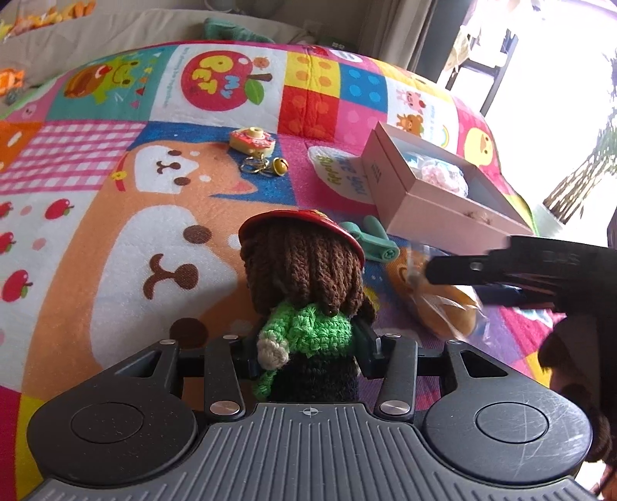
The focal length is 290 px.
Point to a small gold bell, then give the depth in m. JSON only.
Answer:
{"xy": [281, 166], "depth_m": 0.303}

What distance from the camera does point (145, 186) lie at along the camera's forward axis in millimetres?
232

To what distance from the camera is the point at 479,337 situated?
0.216 m

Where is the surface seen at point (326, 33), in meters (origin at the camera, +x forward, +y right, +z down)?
(0.988, 0.071, -0.966)

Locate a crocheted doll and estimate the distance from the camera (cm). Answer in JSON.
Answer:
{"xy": [308, 292], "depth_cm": 11.7}

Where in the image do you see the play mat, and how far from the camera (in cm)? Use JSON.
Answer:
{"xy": [115, 239], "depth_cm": 17.9}

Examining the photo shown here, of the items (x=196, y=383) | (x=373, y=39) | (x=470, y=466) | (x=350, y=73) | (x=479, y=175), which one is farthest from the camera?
(x=373, y=39)

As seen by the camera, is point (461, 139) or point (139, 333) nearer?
point (139, 333)

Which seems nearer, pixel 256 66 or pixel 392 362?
pixel 392 362

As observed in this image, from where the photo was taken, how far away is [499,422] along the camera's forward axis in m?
0.048

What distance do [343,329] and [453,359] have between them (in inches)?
1.97

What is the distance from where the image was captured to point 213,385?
0.222ft

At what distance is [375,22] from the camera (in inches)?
28.88

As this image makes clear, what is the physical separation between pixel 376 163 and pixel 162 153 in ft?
0.840

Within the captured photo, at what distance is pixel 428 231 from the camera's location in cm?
28.0

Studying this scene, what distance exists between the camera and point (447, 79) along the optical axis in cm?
249.8

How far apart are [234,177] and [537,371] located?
14.55 inches

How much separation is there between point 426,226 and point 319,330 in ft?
0.684

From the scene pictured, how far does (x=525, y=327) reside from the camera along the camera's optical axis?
0.247 metres

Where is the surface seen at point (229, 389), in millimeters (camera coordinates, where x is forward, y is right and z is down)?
(67, -21, 35)
